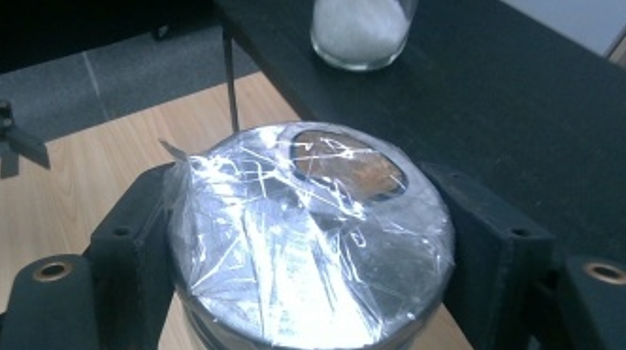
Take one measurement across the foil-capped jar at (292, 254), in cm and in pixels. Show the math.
Actual size ≈ 5.4 cm
Edge pixels: (173, 259), (453, 248)
Size in pixels = sqrt((453 - 173)^2 + (259 - 248)^2) = 280 px
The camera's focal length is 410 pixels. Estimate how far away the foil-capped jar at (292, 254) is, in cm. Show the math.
Distance from the camera = focal length * actual size / size in pixels = 410 * 5.4 / 280 = 7.9 cm
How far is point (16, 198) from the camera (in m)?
0.53
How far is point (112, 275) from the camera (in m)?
0.07
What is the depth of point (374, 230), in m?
0.08
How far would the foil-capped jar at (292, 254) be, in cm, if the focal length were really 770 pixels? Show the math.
Distance from the camera = focal length * actual size / size in pixels = 770 * 5.4 / 280 = 14.8 cm
